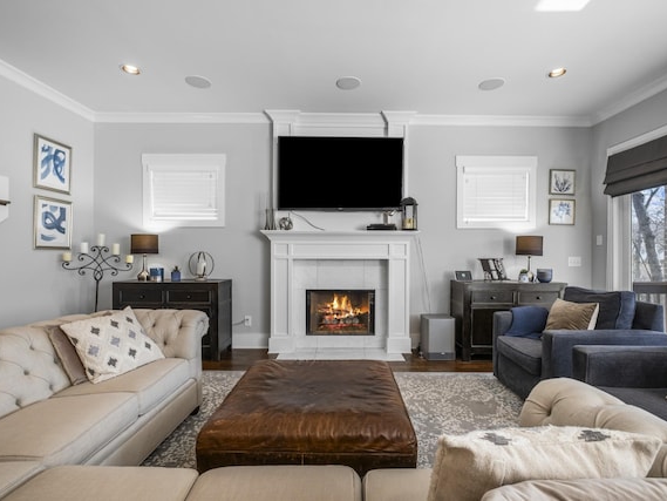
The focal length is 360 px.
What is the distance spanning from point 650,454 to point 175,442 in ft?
7.58

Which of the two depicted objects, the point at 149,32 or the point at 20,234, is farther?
the point at 20,234

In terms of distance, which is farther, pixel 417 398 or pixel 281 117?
pixel 281 117

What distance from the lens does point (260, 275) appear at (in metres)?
4.46

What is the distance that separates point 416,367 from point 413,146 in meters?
2.61

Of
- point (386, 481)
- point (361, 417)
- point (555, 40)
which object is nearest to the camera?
point (386, 481)

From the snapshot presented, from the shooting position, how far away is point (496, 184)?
4.42 m

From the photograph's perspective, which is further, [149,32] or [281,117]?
[281,117]

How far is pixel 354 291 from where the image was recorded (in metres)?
4.47

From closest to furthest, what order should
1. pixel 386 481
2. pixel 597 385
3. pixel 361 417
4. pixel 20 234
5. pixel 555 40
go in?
1. pixel 386 481
2. pixel 361 417
3. pixel 597 385
4. pixel 555 40
5. pixel 20 234

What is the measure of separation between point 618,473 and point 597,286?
4.44 m

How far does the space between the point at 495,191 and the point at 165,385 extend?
406 centimetres

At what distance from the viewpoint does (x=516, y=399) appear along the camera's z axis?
2.83m

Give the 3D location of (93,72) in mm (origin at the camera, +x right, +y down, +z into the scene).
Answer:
(-2266, -1685, 3461)

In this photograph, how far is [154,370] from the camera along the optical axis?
2.21 metres

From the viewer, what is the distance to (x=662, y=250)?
346 cm

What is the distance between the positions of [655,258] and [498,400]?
2355mm

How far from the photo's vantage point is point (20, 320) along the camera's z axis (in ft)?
11.8

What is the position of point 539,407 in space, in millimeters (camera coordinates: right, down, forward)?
(716, 544, 1224)

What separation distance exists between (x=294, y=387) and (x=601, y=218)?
4.23 meters

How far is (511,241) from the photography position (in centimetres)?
439

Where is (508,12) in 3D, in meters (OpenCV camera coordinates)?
(1.22, -1.66, 2.47)

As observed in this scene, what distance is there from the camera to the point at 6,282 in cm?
345
